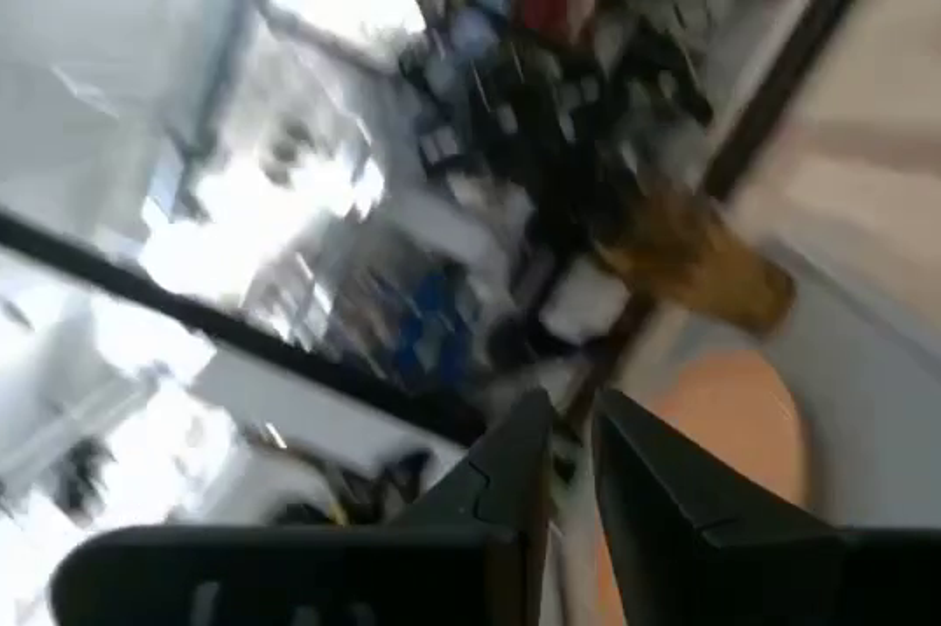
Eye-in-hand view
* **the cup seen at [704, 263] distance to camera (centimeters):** 45.3
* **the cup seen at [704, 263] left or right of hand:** right
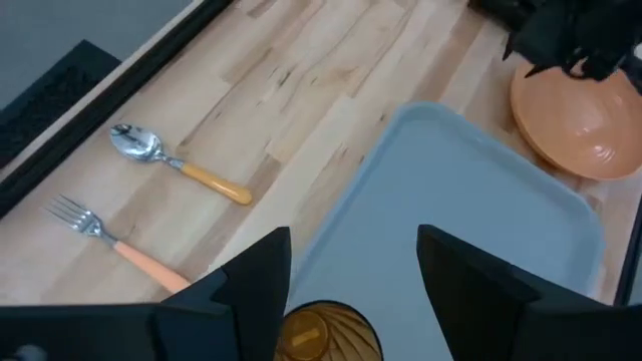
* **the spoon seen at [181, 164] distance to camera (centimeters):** 42.0
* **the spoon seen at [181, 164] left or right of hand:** left
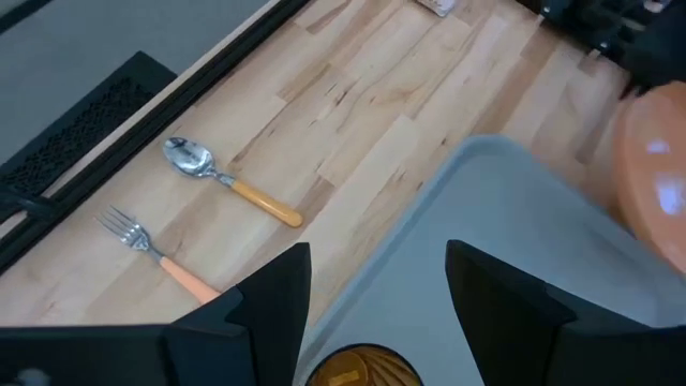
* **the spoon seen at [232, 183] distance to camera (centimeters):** 43.4
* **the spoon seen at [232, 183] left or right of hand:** left
